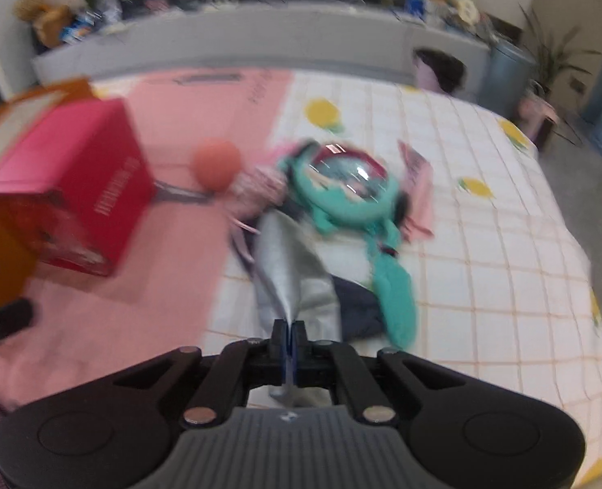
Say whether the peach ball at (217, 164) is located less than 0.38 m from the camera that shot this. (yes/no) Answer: yes
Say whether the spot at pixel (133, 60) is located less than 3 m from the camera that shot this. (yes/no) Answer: yes
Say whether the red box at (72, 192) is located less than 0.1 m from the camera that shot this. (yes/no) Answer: no
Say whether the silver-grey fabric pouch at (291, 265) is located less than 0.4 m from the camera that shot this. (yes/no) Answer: yes
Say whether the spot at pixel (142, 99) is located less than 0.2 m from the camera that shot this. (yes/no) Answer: no
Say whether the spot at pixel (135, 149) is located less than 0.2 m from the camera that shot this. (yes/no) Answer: no
